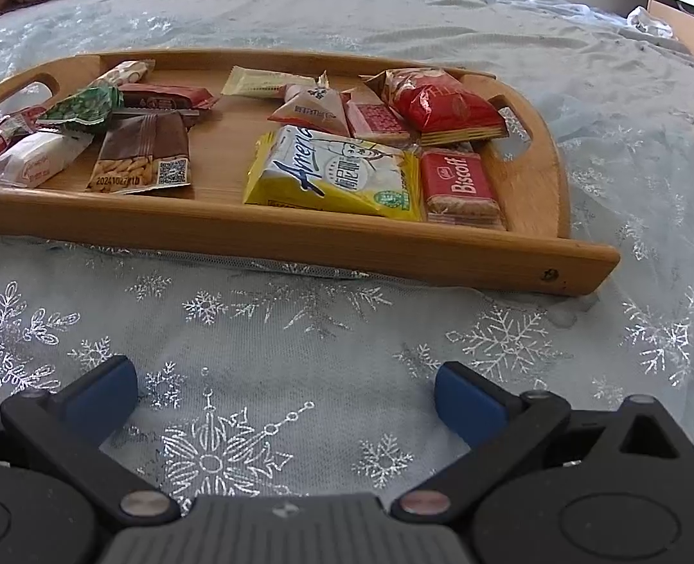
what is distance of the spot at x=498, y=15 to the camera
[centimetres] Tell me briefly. 78.2 centimeters.
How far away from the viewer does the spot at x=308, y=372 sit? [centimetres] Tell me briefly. About 15.3 centimeters from the camera.
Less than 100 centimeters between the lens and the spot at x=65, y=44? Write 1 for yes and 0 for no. 1
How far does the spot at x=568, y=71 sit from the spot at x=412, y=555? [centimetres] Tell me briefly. ~59.6 centimeters
